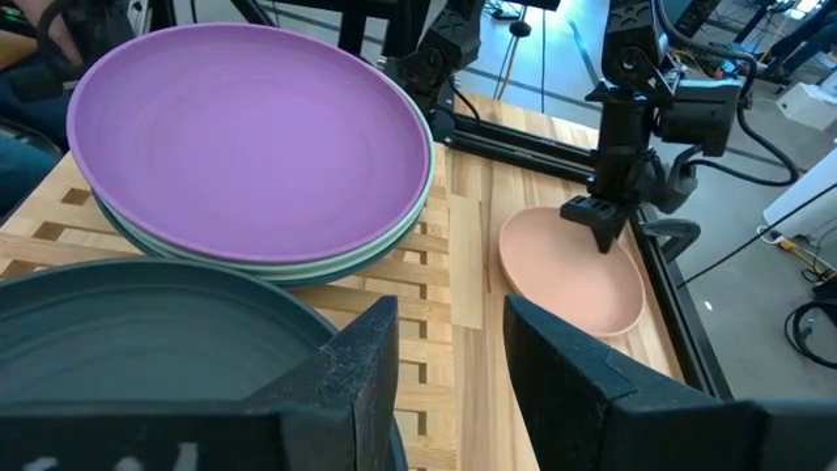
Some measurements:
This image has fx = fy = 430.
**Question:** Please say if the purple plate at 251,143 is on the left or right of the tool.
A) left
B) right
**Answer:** A

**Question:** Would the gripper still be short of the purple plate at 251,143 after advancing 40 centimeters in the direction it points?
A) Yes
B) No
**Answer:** B

